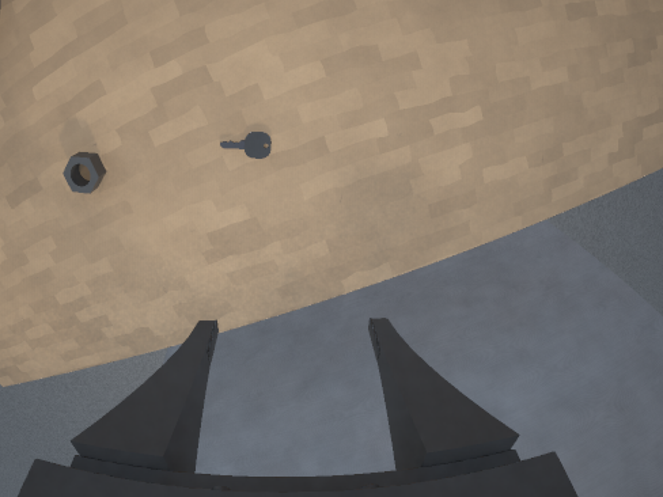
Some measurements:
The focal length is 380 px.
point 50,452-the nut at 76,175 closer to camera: nut at 76,175
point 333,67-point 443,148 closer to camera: point 333,67
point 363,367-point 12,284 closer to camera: point 12,284
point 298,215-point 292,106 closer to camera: point 292,106
